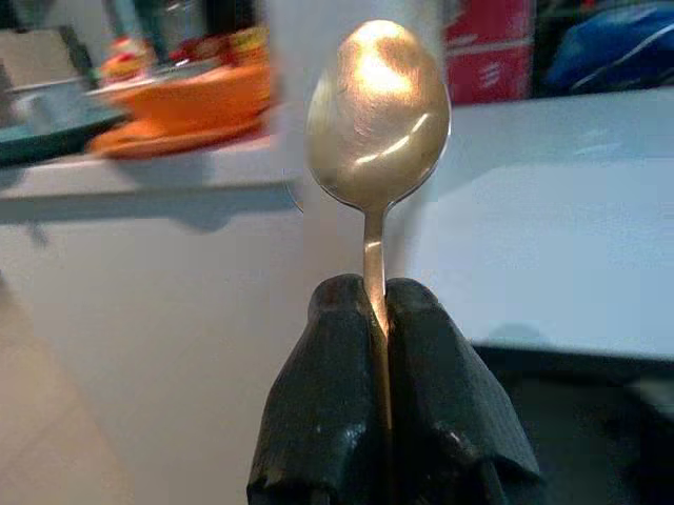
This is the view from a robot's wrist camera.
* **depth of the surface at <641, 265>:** 271 mm
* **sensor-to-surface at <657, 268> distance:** 266 mm
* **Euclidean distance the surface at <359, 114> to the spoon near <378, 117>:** 5 mm
